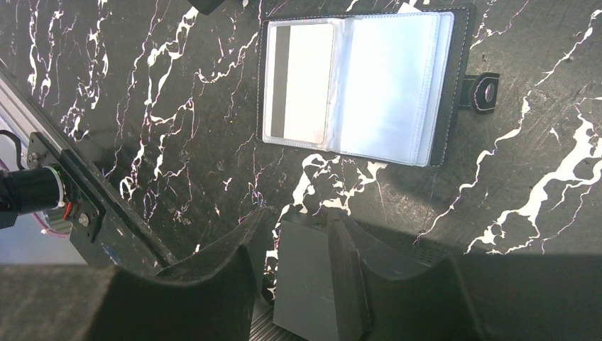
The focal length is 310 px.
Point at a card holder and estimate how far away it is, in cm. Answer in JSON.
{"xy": [354, 96], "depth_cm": 21.8}
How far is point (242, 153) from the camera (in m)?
0.290
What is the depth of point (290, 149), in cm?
26.3
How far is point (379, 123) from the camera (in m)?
0.212
